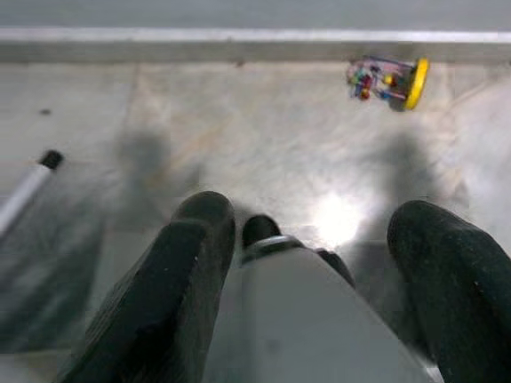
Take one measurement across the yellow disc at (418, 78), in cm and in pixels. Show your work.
Real size: about 8.5 cm
Edge pixels: (409, 108), (425, 57)
Size in the image = sqrt((425 - 409)^2 + (108 - 57)^2) = 53 px
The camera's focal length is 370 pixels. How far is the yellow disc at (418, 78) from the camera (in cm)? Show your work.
Depth = focal length * real size / size in the image = 370 * 8.5 / 53 = 59.3 cm
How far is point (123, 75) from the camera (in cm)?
65.2
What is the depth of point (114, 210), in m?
0.64
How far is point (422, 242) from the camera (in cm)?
8.3
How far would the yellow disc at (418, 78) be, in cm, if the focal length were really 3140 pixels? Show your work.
Depth = focal length * real size / size in the image = 3140 * 8.5 / 53 = 503.6 cm
